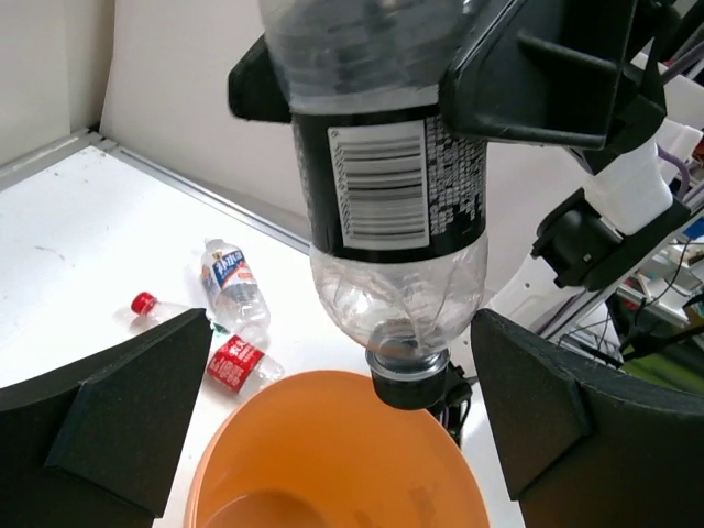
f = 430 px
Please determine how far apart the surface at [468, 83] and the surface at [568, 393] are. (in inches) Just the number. 2.5
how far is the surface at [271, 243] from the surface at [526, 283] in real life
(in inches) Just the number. 19.2
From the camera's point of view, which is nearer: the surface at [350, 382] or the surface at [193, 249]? surface at [350, 382]
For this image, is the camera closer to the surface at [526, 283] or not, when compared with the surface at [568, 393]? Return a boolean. False
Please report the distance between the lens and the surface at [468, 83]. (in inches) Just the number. 3.5
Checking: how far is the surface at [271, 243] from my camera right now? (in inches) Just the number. 32.8
